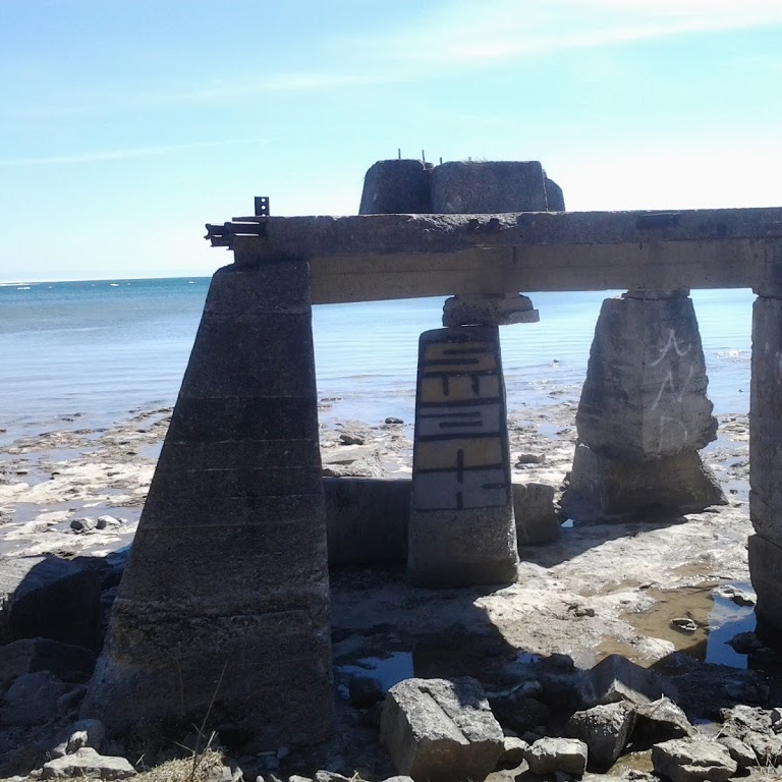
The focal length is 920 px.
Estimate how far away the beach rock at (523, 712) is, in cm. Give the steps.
Edge pixels: (492, 712), (550, 712)
Physical size ≈ 32.8 cm
Size in the image = 550 − 492 = 58 px
Distance from the camera = focal length × physical size ÷ size in the image = 920 × 32.8 ÷ 58 = 520.3 cm
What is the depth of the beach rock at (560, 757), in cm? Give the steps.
Edge pixels: (524, 753), (587, 759)
Physical size ≈ 31.0 cm
Size in the image = √((587 − 524)² + (759 − 753)²) = 63 px
Distance from the camera = focal length × physical size ÷ size in the image = 920 × 31.0 ÷ 63 = 452.7 cm
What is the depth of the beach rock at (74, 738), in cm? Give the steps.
Edge pixels: (56, 741), (106, 732)
Physical size ≈ 24.5 cm
Size in the image = √((106 − 56)² + (741 − 732)²) = 51 px
Distance from the camera = focal length × physical size ÷ size in the image = 920 × 24.5 ÷ 51 = 442.0 cm
